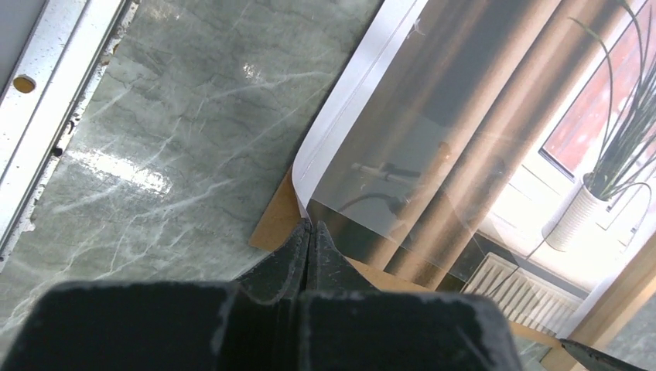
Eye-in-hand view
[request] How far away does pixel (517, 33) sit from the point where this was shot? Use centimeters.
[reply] 16.5 cm
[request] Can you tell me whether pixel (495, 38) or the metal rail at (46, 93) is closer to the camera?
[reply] the metal rail at (46, 93)
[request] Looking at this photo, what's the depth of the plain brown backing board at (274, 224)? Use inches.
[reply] 6.5 in
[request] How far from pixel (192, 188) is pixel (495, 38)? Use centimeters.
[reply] 16.2 cm
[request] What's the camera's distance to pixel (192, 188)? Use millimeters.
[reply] 147 mm
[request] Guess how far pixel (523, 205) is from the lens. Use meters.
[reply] 0.209 m
